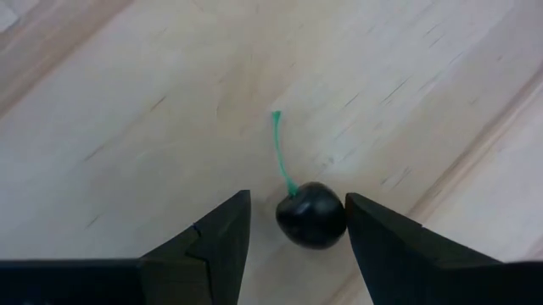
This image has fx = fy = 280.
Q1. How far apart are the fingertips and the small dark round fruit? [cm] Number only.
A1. 1.1

